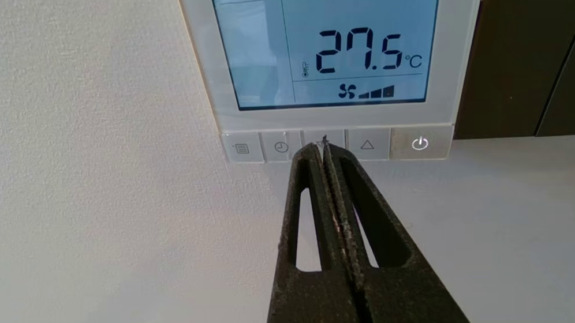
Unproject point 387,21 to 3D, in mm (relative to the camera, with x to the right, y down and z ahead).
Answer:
(28, -40, 108)

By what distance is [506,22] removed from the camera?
109 mm

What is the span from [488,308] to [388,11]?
0.196 m

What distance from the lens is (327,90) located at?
12.4cm

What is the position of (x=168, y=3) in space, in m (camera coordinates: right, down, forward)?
(-0.041, -0.054, 0.127)

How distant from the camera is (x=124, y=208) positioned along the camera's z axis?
19.4cm

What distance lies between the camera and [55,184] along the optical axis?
0.187 metres

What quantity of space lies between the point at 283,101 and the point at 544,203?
126 millimetres

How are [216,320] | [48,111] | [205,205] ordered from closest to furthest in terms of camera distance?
[48,111], [205,205], [216,320]

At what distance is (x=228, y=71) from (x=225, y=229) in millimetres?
101

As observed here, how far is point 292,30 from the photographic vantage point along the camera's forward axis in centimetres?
11.2

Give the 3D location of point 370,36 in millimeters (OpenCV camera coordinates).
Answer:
(24, -37, 111)

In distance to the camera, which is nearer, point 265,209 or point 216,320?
point 265,209

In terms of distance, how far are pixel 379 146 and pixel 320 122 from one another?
0.91 inches

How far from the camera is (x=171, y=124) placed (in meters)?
0.158

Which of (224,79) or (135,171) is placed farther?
(135,171)

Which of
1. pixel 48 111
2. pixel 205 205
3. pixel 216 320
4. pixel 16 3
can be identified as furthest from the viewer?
pixel 216 320

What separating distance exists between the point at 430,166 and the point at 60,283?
9.94 inches

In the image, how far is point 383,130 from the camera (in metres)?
0.130

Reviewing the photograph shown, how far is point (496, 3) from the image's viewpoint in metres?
0.106

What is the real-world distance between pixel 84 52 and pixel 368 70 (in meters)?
0.106

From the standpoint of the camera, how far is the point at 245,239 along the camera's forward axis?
0.657 feet

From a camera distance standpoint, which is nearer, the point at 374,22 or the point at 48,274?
the point at 374,22
